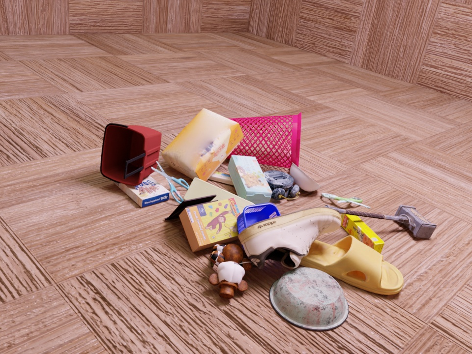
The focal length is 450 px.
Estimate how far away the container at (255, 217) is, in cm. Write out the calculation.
Edges: (236, 226), (277, 207)
True size across the view ≈ 9.7 cm
Apparent size = √((277 - 236)² + (226 - 207)²) = 45 px
Distance = focal length × true size / apparent size = 450 × 9.7 / 45 = 97.0 cm
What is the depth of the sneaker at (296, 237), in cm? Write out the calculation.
Edges: (240, 243), (341, 220)
True size across the view ≈ 21.2 cm
Apparent size = √((341 - 240)² + (243 - 220)²) = 104 px
Distance = focal length × true size / apparent size = 450 × 21.2 / 104 = 91.7 cm
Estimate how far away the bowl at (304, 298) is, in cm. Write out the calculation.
Edges: (269, 300), (346, 300)
True size across the view ≈ 14.9 cm
Apparent size = 346 - 269 = 77 px
Distance = focal length × true size / apparent size = 450 × 14.9 / 77 = 87.1 cm
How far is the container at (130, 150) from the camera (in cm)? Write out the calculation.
Edges: (130, 125), (130, 185)
True size across the view ≈ 15.0 cm
Apparent size = 185 - 125 = 60 px
Distance = focal length × true size / apparent size = 450 × 15.0 / 60 = 112.5 cm
